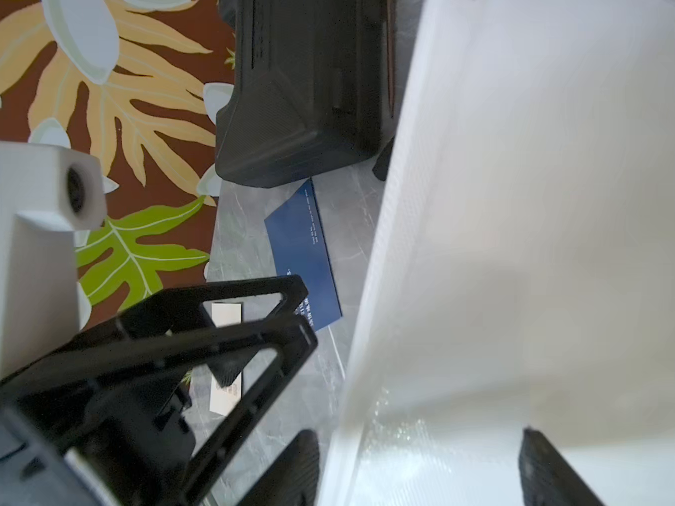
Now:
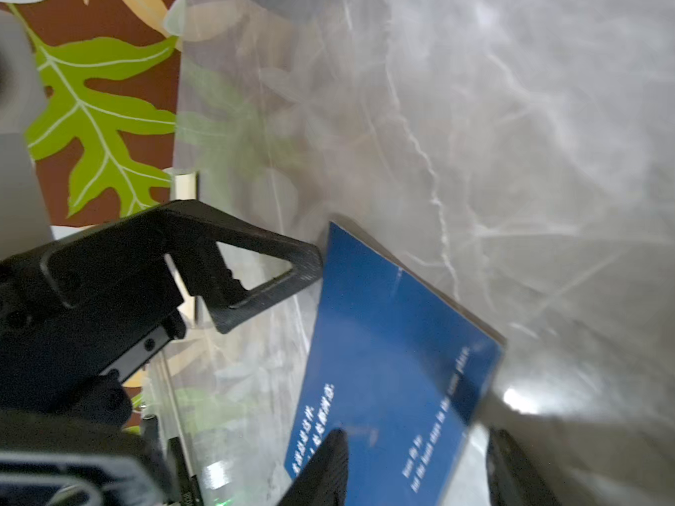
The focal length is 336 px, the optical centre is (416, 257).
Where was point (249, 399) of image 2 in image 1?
hidden
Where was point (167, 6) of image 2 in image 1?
[200, 177]
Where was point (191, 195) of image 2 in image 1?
[234, 319]
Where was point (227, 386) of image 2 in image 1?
hidden
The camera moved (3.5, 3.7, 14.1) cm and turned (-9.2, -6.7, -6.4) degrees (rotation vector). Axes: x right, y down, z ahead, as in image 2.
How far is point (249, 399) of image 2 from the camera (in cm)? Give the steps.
Match in image 1: hidden, so can't triangulate
Depth by eye ≈ 23.8 cm
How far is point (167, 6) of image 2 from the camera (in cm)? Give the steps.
Match in image 1: (200, 177)
Lens distortion: small, but non-square pixels can throw off triangulation
Depth by eye ≈ 39.3 cm
